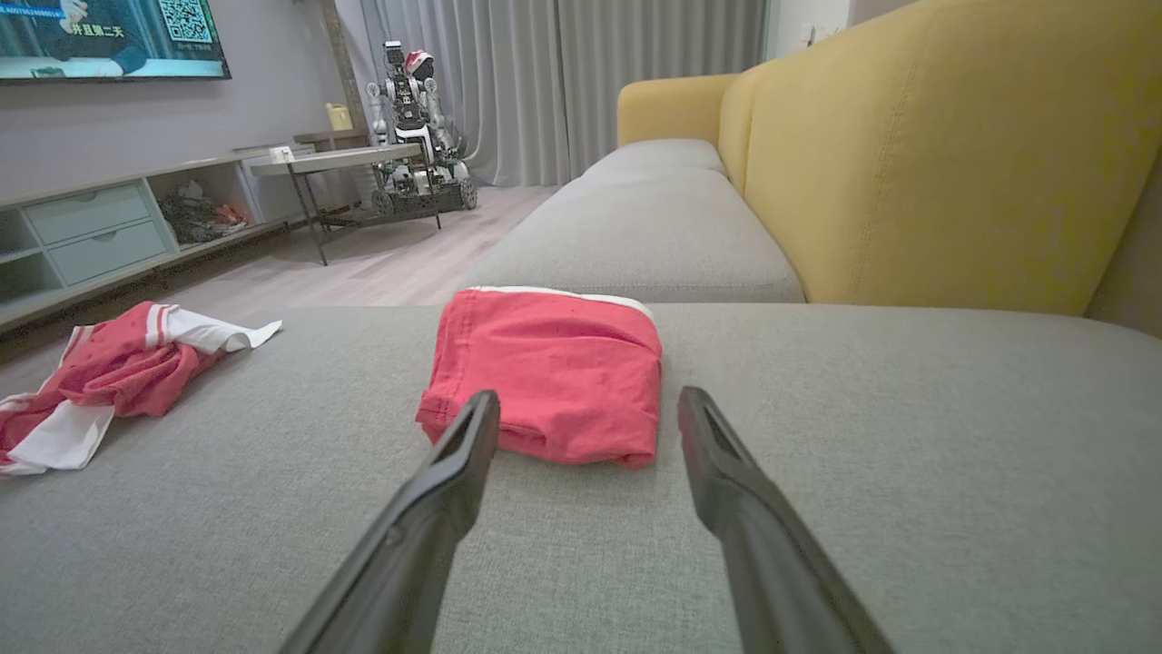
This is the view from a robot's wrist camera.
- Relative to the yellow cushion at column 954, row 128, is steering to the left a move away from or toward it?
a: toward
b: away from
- b
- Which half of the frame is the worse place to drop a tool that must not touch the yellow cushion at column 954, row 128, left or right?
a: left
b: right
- b
